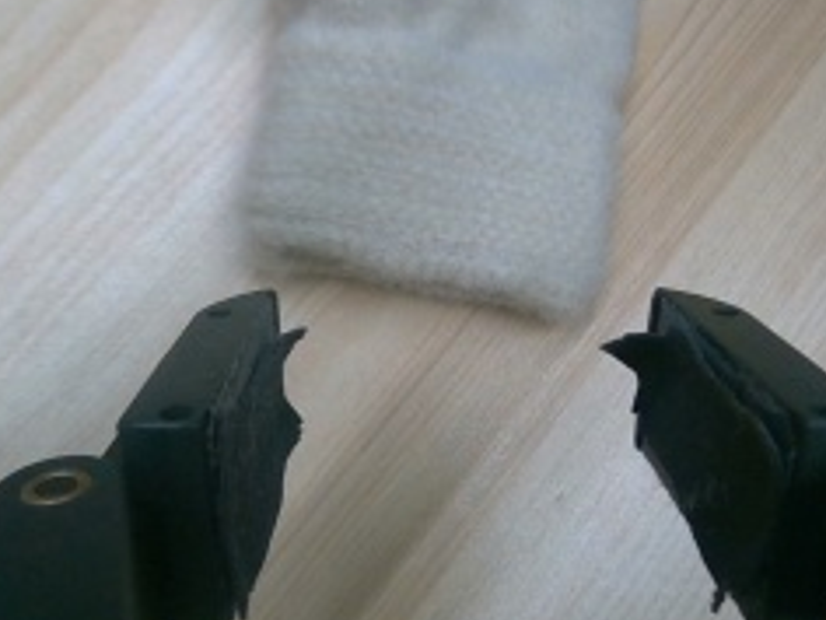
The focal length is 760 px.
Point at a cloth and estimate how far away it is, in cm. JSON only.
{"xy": [432, 176], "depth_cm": 15.5}
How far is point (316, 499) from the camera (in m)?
0.153
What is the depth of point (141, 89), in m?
0.169
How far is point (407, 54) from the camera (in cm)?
15.6
